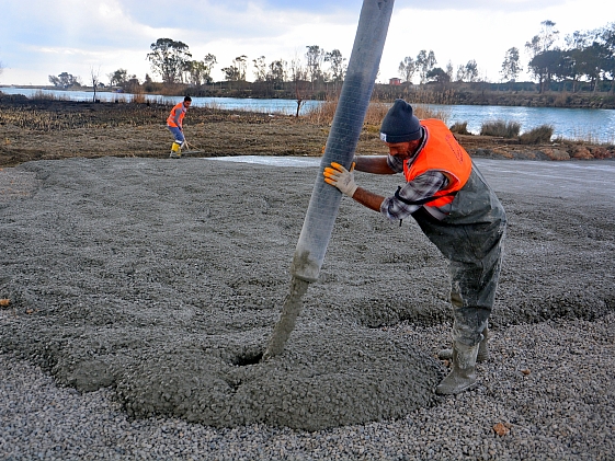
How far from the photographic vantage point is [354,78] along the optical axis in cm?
209

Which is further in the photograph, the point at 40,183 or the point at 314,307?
the point at 40,183

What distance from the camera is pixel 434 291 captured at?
3599 mm

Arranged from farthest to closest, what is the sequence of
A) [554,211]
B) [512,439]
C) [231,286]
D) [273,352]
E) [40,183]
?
[40,183] → [554,211] → [231,286] → [273,352] → [512,439]

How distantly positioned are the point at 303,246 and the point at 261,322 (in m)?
1.02

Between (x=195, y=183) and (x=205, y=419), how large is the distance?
5.30 m

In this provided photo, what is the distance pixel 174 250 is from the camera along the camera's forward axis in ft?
14.2

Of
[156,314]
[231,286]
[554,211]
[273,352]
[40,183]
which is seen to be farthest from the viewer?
[40,183]

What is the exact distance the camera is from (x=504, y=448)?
2.02 m

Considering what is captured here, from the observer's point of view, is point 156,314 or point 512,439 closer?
point 512,439

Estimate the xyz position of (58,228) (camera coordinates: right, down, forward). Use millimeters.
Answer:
(-2436, -21, 4807)

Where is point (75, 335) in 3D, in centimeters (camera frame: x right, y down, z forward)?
(-129, 59, 273)

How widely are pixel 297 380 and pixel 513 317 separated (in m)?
1.76

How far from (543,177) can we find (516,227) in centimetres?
510

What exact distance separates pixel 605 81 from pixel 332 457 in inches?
2550

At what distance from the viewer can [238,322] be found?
10.0ft

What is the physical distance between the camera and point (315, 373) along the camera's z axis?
2398mm

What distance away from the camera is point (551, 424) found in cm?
218

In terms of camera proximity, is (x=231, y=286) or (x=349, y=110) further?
(x=231, y=286)

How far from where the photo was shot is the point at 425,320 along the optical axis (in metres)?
3.27

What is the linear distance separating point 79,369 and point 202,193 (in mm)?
4311

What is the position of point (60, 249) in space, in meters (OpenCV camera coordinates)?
(-2.10, 0.16, 4.18)

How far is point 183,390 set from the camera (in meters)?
2.21
